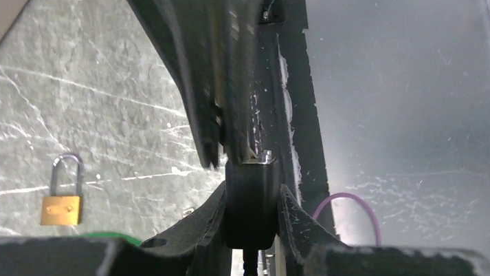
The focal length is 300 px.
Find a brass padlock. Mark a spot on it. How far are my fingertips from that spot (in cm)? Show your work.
Where the fingertips would meet: pixel (257, 189), depth ≈ 14.9 cm
Brass padlock: pixel (61, 207), depth ≈ 46.6 cm
Forward = object depth - fingertip depth = 46.6 - 14.9 = 31.7 cm
Right of the fingertips ≈ -32.5 cm
Down from the fingertips ≈ 6.6 cm
Distance = √(forward² + right² + down²) = √(31.7² + (-32.5)² + 6.6²) = 45.9 cm
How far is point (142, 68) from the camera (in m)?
0.53
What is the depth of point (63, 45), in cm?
52.2
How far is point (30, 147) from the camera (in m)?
0.49
